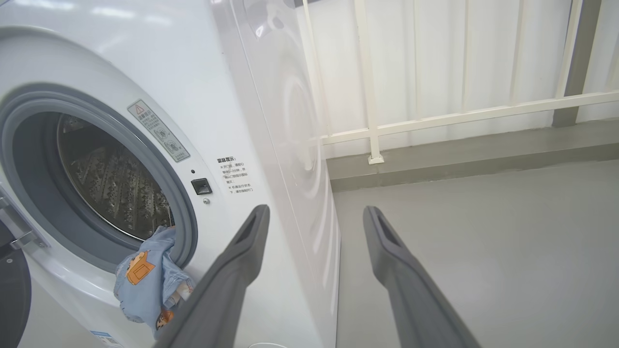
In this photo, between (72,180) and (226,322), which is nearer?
(226,322)

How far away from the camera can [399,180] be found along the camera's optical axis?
40.02 inches

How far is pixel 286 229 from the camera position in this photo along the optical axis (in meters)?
0.303

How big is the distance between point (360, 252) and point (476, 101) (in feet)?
2.568

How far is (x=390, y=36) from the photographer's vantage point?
89.2cm

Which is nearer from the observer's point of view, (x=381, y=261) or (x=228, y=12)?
(x=381, y=261)

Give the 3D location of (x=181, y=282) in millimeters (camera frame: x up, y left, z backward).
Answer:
(-167, 193, -360)

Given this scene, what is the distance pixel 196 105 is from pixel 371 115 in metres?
0.848

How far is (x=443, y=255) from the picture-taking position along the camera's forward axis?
67.2 centimetres

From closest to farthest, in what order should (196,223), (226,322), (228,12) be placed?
(226,322)
(228,12)
(196,223)

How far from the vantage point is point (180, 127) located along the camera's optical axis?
0.248 m

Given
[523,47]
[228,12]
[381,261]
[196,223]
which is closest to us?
[381,261]

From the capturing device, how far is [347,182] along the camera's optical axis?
1.046 metres

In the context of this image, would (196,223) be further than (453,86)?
No

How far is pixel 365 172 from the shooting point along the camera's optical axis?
40.55 inches

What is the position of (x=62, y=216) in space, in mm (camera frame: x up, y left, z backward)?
(-75, 437, -406)

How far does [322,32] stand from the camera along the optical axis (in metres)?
0.905

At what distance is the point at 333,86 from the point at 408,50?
317 mm

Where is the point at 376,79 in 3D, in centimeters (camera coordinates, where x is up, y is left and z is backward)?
(39.0, -28.7, -97.0)

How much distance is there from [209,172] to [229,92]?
0.109 m

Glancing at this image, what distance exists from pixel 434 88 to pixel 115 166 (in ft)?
3.625

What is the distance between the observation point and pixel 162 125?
10.54 inches

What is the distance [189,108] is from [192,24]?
76 mm
